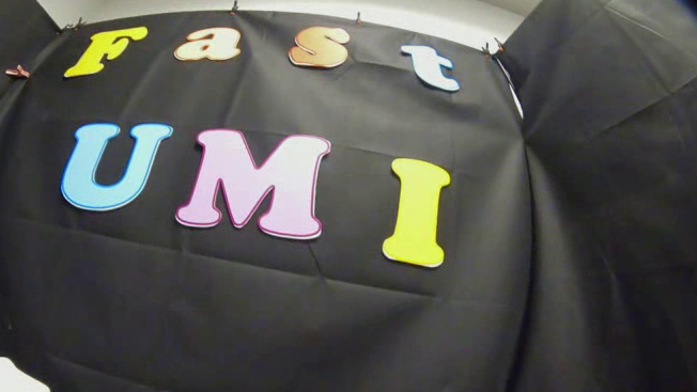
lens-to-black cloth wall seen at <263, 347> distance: 66.5 cm
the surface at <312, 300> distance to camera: 73.4 cm
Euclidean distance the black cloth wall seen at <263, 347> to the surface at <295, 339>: 7.4 cm
